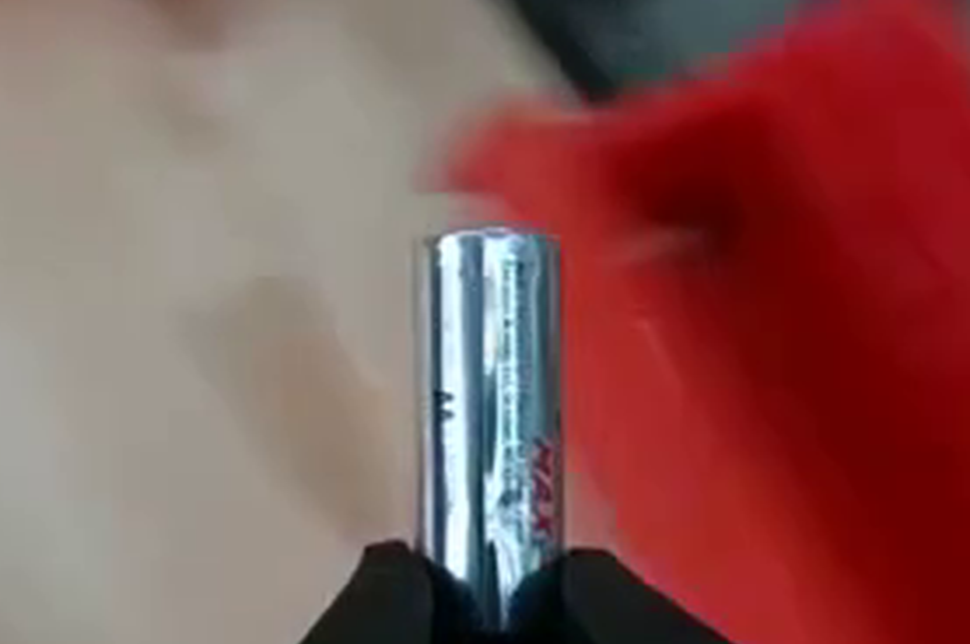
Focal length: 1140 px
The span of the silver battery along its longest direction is 4 cm.
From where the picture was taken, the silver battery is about 11 cm away.
